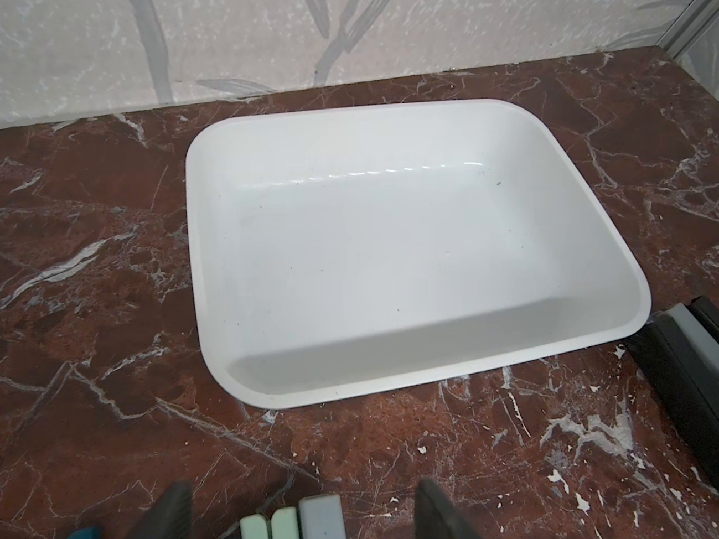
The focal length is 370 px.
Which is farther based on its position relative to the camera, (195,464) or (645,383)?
(645,383)

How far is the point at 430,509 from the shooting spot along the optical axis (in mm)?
85

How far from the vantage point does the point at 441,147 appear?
0.44m

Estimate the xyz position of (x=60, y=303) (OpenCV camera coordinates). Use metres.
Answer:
(-0.261, 0.027, 0.286)

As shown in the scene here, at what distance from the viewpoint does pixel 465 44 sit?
0.58 meters

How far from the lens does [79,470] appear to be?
23.4 cm

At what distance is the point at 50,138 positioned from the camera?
1.198 ft

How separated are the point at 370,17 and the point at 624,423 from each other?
0.49 m

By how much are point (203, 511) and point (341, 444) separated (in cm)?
11.0

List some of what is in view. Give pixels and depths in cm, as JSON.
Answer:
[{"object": "box", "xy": [402, 269], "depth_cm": 37.5}]

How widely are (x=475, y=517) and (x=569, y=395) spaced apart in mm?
136

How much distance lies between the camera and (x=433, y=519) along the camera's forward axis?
83mm

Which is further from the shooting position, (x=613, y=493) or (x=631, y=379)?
(x=631, y=379)

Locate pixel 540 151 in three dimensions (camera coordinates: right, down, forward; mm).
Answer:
(174, -109, 410)

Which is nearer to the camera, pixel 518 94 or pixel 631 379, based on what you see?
pixel 631 379

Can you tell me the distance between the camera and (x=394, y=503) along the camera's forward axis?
277 mm

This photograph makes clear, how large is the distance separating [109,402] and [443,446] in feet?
0.87

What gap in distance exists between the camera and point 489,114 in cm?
42.2
